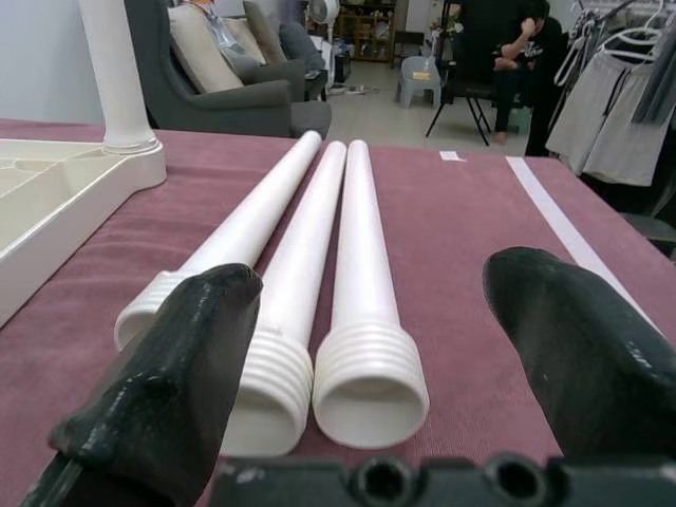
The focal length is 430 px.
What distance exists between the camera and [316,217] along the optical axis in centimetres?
30.4

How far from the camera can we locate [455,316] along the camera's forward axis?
0.264 m

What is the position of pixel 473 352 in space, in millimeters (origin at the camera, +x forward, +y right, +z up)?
(234, 74, -57)

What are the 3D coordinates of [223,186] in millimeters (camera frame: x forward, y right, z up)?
(433, -117, 63)

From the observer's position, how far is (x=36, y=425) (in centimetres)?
18.6

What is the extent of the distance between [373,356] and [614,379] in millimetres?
105

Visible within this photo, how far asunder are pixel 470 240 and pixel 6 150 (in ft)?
1.372

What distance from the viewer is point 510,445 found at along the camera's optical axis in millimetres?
183

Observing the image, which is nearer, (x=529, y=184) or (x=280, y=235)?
(x=280, y=235)

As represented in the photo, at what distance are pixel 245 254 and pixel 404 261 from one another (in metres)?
0.124

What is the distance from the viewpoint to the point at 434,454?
178 millimetres

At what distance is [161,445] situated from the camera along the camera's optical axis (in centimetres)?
6.4

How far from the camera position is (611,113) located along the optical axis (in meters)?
1.381

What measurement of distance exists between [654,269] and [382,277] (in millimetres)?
239

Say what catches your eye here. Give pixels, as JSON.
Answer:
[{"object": "chair", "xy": [475, 89]}]

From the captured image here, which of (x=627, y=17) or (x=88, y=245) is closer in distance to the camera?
(x=88, y=245)

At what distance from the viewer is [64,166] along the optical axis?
0.381 meters
